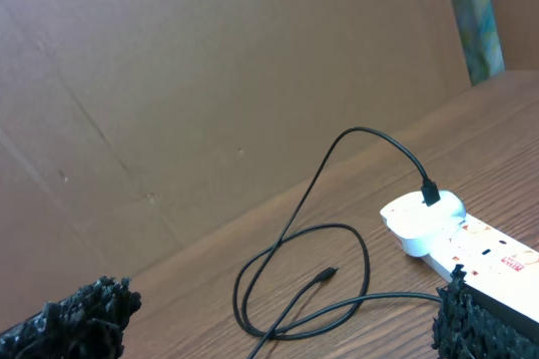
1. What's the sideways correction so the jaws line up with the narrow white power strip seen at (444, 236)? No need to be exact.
6 inches to the right
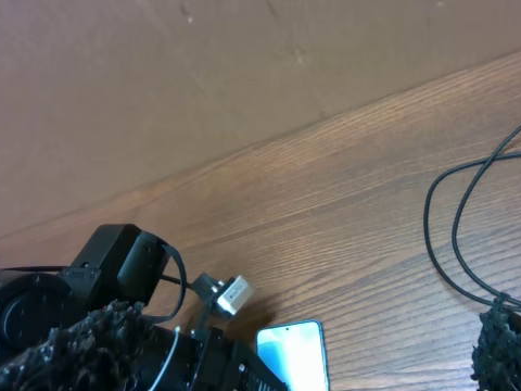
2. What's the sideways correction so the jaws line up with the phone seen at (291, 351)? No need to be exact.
1 inch to the left
